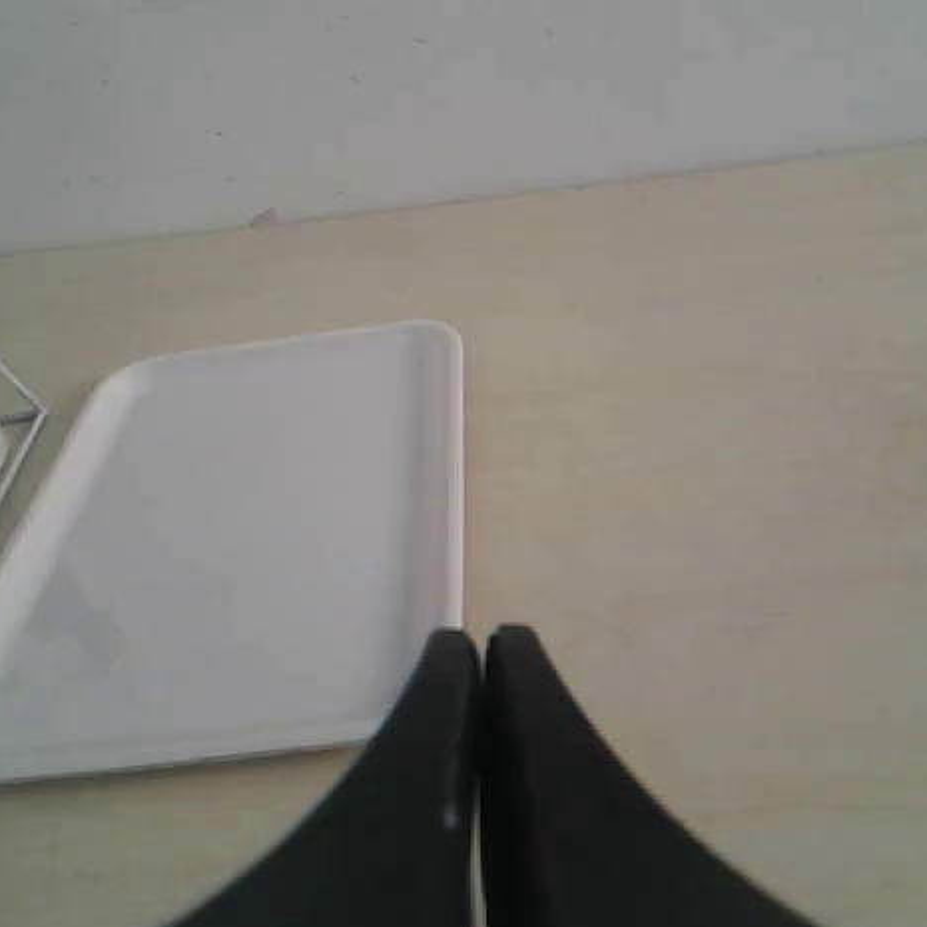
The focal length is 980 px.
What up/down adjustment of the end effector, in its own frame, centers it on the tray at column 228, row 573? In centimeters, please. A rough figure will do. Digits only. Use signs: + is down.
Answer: 12
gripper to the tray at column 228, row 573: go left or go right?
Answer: left
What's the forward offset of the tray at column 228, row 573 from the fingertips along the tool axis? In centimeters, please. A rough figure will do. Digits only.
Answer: 25
